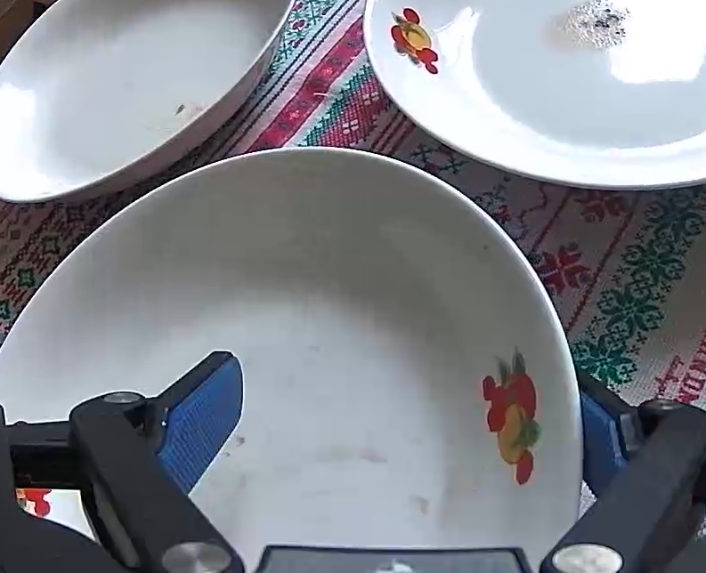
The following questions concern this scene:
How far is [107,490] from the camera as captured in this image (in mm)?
72

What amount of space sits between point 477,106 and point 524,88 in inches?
0.75

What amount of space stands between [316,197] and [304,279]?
0.022 m

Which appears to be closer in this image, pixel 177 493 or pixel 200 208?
pixel 177 493

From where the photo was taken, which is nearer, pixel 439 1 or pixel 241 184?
pixel 241 184

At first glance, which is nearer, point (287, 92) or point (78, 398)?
point (78, 398)

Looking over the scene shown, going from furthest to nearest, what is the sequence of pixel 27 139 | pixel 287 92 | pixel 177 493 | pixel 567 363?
1. pixel 27 139
2. pixel 287 92
3. pixel 567 363
4. pixel 177 493

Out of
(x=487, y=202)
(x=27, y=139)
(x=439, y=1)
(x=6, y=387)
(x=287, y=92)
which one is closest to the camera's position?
(x=6, y=387)

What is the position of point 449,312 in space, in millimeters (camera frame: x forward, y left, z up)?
(153, -22, -6)

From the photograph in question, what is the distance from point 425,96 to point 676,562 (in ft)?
0.586

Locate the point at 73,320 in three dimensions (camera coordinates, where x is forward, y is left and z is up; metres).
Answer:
(0.183, 0.082, -0.011)

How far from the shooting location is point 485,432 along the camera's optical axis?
0.138 metres

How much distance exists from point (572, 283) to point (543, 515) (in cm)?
8.8

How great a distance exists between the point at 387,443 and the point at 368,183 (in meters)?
0.064

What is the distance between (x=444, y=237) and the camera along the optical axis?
15.2 centimetres

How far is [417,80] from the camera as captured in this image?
215 mm

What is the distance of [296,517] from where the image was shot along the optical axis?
0.500 feet

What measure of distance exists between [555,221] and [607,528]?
0.144 m

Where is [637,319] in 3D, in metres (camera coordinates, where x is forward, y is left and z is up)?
(0.172, -0.078, -0.010)

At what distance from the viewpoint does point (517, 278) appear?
133 mm

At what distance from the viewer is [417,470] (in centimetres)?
14.9

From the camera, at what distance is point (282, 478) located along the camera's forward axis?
0.519 feet

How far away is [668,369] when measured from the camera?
6.39 inches
